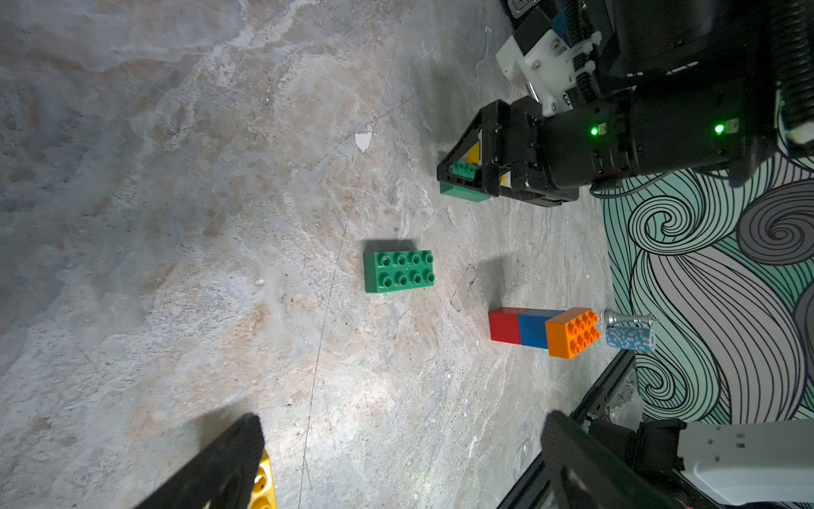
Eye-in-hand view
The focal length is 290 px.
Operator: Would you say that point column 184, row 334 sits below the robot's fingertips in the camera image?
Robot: No.
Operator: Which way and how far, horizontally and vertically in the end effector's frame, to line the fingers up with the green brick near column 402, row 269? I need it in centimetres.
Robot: Right: 0.1 centimetres, down: 3.2 centimetres.
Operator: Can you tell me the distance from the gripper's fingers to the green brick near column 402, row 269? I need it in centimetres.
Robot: 16.1 centimetres.
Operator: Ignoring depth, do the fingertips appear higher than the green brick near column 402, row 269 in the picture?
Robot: No.
